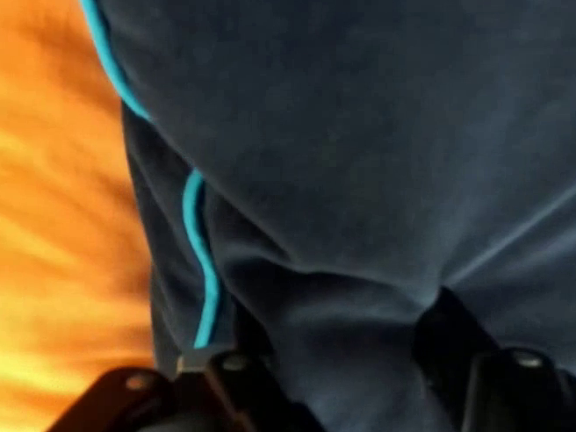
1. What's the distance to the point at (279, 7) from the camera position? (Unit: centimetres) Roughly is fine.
14 cm
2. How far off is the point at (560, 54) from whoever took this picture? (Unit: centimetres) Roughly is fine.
16 cm
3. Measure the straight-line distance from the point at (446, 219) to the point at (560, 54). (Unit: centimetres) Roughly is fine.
5 cm
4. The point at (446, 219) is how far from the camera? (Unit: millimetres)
164 mm
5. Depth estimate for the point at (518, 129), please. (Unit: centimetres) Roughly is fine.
17 cm
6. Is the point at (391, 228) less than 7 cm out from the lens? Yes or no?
no
